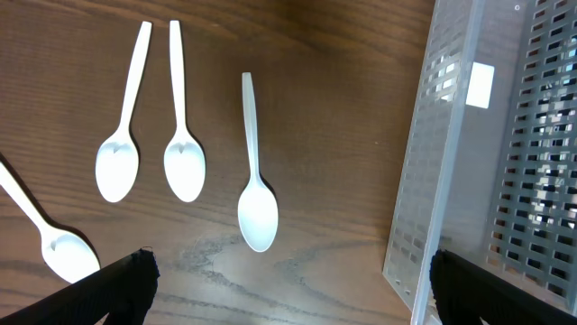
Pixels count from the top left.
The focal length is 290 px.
What's the forward offset of the pale utensil at [117, 157] from the fingertips along the tool axis?
(A) 11.2 cm (B) 17.1 cm
B

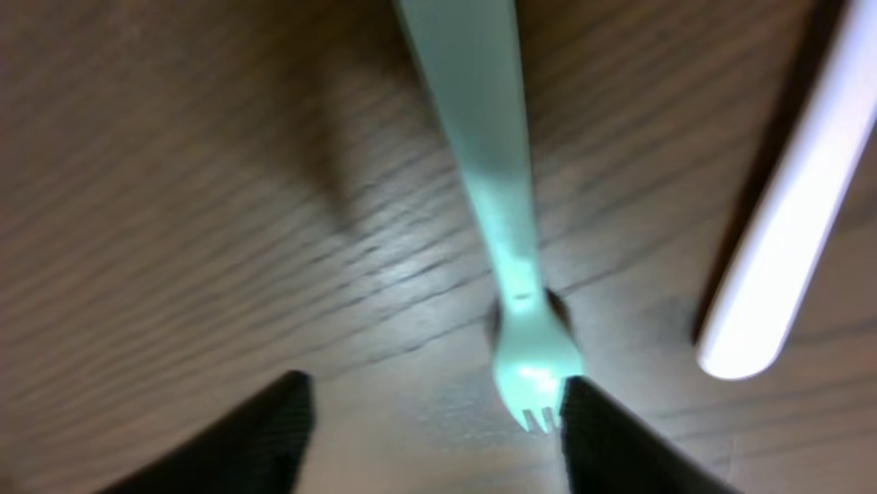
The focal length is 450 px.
What's the forward offset of the pale utensil at [461, 29] from the fingertips along the tool axis?
(A) 3.2 cm (B) 5.1 cm
A

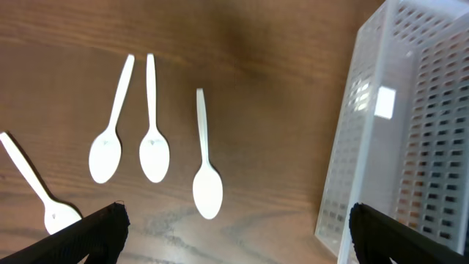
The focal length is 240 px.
What's the forward offset of the pale utensil at [61, 215] from the fingertips along the tool axis?
(A) 3.3 cm (B) 6.8 cm (C) 29.1 cm (D) 14.1 cm
D

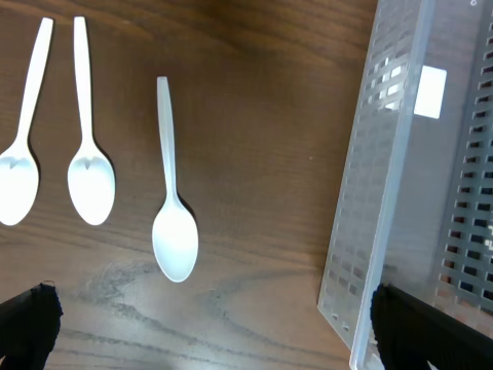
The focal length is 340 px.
What's the forward offset of the pale utensil at [14, 173] from the fingertips along the tool axis?
(A) 9.6 cm (B) 17.3 cm (C) 30.9 cm
B

